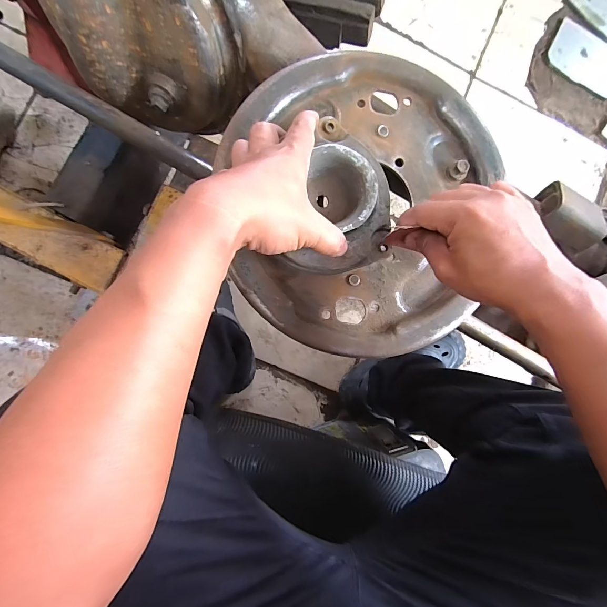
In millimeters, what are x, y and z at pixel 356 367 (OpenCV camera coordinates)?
(109, 132, 649)

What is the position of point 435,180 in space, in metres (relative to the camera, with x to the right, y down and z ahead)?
(0.138, -0.130, 0.334)

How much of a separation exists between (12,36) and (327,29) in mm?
582

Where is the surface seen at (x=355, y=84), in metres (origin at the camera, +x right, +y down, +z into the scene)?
(0.053, -0.221, 0.321)

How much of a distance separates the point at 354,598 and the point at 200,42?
516 millimetres

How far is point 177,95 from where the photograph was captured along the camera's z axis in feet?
1.130

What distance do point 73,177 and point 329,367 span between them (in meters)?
0.549

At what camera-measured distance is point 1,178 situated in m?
0.576

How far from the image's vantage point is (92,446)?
0.131 metres

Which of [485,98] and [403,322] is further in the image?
[485,98]

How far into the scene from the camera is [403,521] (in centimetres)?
33.5

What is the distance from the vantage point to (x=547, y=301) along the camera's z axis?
210 mm

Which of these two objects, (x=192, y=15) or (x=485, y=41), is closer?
(x=192, y=15)

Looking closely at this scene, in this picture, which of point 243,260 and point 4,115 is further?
point 4,115

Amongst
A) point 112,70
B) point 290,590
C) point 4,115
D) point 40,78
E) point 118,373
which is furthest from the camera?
point 4,115

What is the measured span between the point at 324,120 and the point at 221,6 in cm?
13.8

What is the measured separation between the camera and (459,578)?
274 mm

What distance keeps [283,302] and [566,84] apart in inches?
37.25

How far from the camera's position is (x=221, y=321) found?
1.624 ft

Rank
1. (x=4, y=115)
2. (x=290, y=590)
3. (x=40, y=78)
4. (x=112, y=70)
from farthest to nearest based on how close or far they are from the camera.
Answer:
(x=4, y=115) → (x=112, y=70) → (x=40, y=78) → (x=290, y=590)

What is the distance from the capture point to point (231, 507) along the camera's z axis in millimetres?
248

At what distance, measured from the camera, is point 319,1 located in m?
0.468

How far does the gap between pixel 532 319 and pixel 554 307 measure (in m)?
0.015
